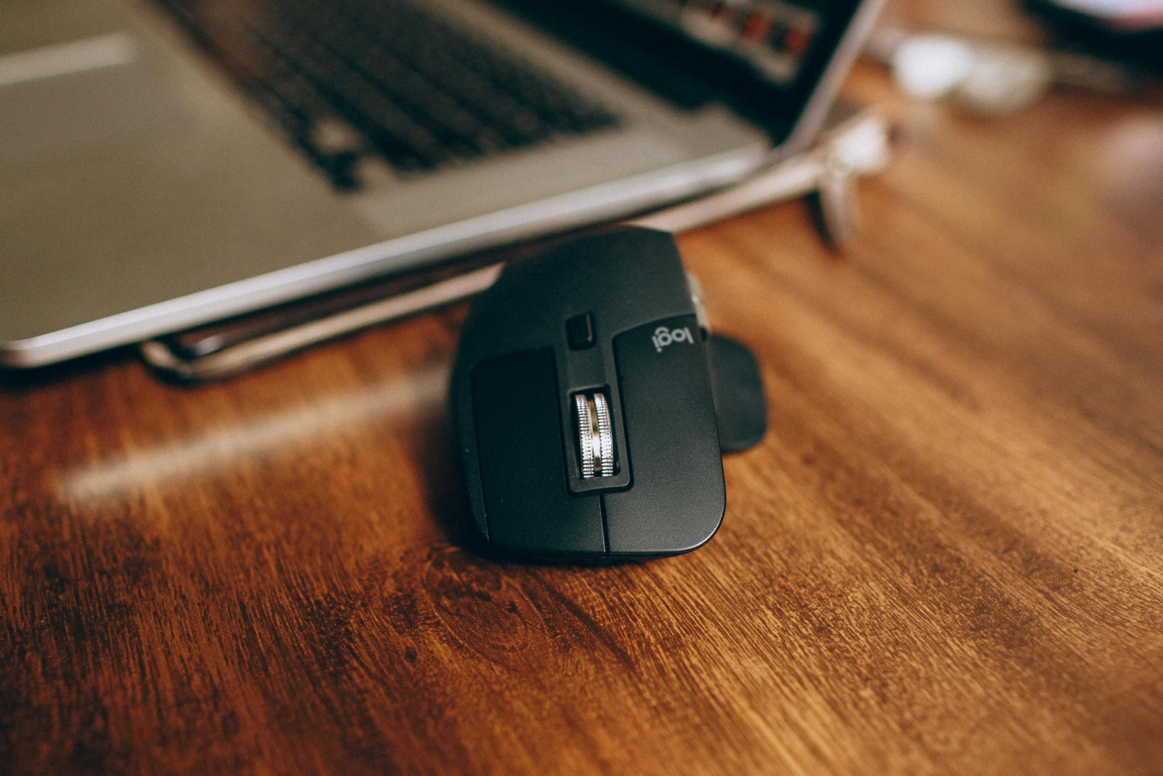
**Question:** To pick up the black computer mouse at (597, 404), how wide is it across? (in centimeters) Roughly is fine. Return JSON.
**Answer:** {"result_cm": 8}

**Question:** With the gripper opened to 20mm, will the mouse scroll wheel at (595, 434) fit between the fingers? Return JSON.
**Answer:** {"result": true}

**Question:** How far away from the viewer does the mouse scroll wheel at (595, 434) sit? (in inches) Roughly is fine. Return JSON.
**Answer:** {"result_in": 9}

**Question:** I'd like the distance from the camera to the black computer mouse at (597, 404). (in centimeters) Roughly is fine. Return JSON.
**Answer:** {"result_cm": 23}

